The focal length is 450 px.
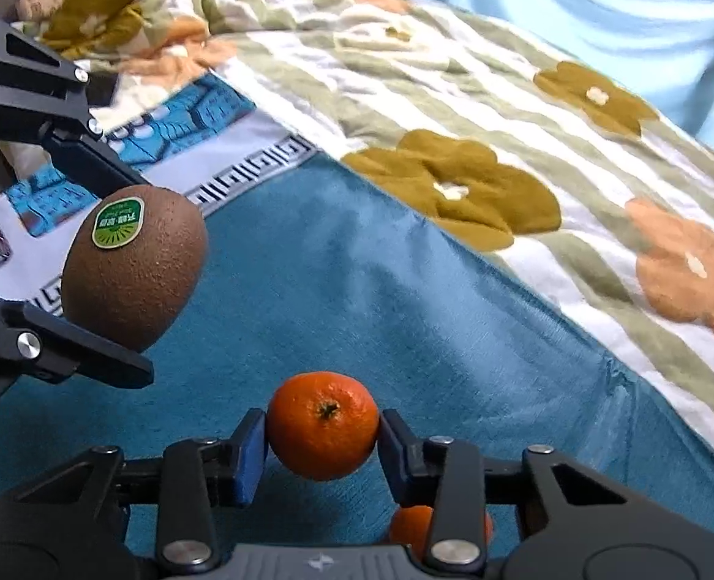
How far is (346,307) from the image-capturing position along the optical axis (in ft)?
0.734

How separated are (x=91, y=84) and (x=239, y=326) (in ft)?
2.495

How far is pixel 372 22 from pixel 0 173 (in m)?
1.029

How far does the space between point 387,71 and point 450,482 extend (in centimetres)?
83.1

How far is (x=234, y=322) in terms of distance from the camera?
0.695ft

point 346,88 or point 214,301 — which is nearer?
point 214,301

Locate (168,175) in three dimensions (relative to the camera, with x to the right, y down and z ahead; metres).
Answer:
(-0.119, -0.075, 0.269)

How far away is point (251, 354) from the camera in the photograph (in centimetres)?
20.3

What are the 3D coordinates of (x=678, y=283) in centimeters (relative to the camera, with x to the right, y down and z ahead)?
(46.9, -1.6, 54.3)

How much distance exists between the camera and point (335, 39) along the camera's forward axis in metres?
0.837

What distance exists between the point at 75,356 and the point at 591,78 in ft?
3.666

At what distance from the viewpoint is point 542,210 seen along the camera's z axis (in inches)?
22.94

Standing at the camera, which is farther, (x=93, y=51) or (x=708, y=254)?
(x=93, y=51)

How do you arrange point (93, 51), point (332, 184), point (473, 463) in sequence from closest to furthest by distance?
point (473, 463)
point (332, 184)
point (93, 51)

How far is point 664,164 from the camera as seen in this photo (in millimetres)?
722

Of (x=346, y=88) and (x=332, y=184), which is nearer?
(x=332, y=184)

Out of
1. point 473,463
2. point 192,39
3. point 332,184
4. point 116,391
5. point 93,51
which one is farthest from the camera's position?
point 192,39

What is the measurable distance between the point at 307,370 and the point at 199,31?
2.979 feet

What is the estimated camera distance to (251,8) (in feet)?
2.827

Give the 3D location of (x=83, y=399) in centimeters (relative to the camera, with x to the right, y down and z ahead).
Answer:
(-12.3, 4.9, 17.6)

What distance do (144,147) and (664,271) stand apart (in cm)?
65.5

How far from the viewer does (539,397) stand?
20.5 centimetres

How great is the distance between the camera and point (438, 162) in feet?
2.057
